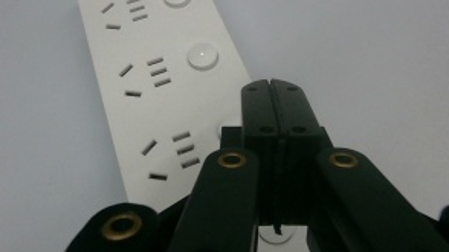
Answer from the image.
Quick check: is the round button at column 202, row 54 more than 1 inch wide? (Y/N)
N

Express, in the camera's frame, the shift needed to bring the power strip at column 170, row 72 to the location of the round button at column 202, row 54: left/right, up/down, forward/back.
0.6 inches right; 0.4 inches up; 0.1 inches forward

